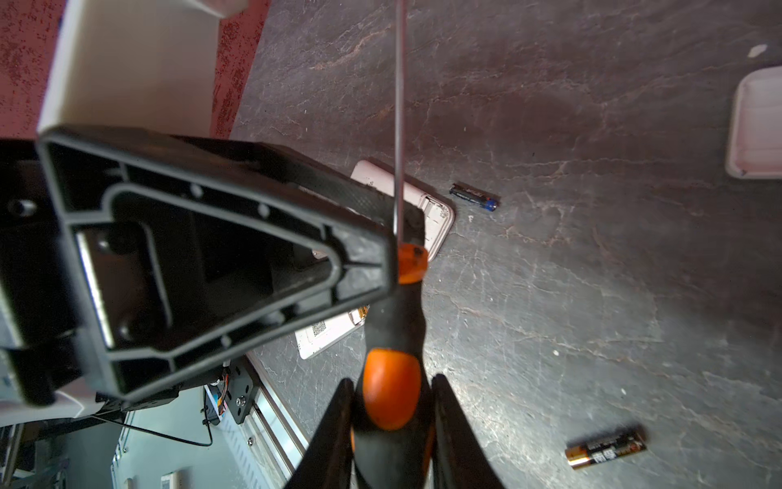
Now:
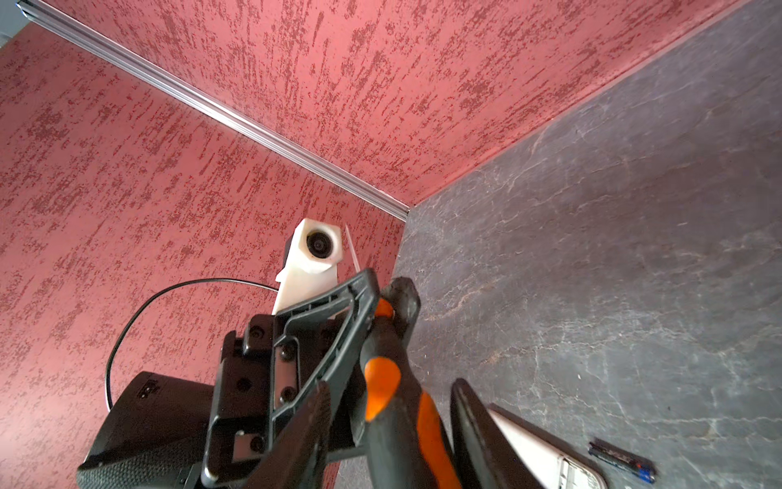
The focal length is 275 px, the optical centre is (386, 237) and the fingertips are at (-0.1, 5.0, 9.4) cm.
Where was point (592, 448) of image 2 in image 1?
[453, 188]
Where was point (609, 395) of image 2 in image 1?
[485, 145]
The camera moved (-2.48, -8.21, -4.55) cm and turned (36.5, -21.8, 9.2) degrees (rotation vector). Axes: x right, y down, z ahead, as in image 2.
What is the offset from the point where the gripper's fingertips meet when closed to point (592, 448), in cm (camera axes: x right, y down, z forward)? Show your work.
In image 1: (453, 188)
Lens distortion: small, but non-square pixels can throw off triangulation
Depth ≈ 23.3 cm
Right of the camera ≈ 17.5 cm
Down from the camera ≈ 16.8 cm
From the fingertips = (right, down, depth) - fingertips = (17.5, 16.8, 23.3) - (-0.1, 5.0, 9.4) = (17.6, 11.8, 13.9) cm
Between the fingers? no
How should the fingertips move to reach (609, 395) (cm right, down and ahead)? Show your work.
In image 1: (485, 145)
Lens distortion: small, but non-square pixels can throw off triangulation
Depth ≈ 24.5 cm
Right of the camera ≈ 19.9 cm
Down from the camera ≈ 13.2 cm
From the fingertips = (right, down, depth) - fingertips = (19.9, 13.2, 24.5) - (-0.1, 5.0, 9.4) = (20.0, 8.2, 15.1) cm
Between the fingers? no
